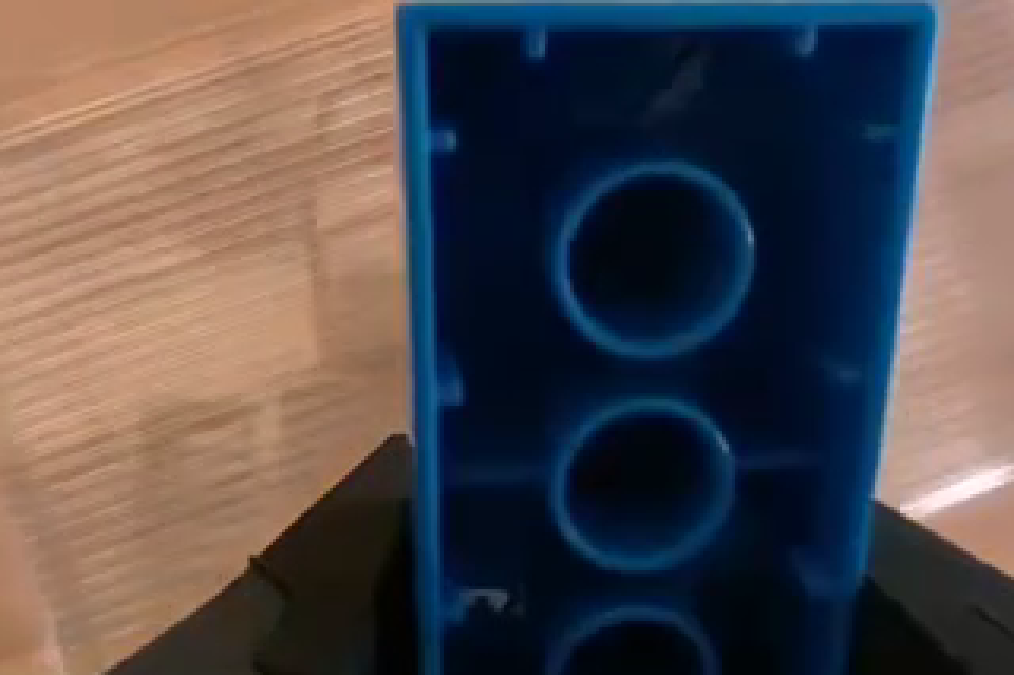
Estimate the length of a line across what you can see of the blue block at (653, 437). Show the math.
Actual size ≈ 3.2 cm
Edges: (416, 437), (879, 437)
Apparent size = 879 - 416 = 463 px
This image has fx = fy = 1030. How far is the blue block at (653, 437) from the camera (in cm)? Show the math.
Depth = focal length × actual size / apparent size = 1030 × 3.2 / 463 = 7.1 cm
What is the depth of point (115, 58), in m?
0.174
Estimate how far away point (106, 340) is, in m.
0.171
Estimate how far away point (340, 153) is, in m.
0.180
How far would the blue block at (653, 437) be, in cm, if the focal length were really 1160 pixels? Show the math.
Depth = focal length × actual size / apparent size = 1160 × 3.2 / 463 = 8.0 cm
